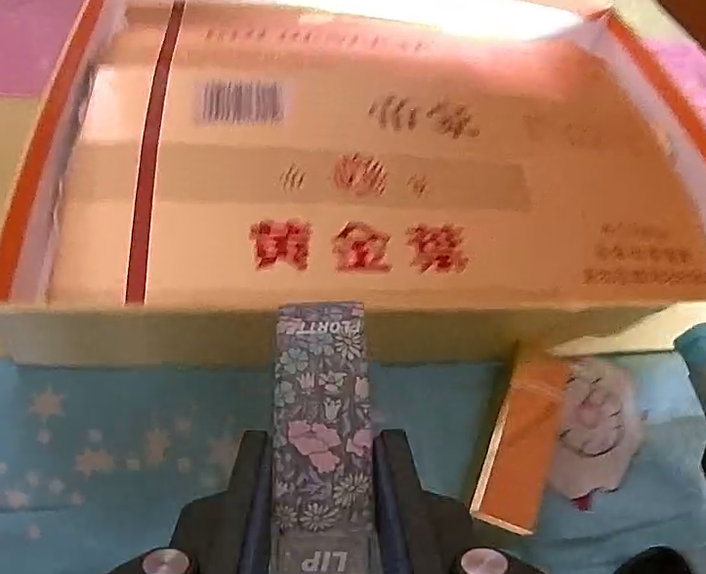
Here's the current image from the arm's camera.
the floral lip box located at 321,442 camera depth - 112 mm
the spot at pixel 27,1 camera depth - 283 mm
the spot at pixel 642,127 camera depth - 296 mm
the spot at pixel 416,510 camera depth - 90 mm
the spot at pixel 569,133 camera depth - 273 mm
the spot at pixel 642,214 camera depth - 251 mm
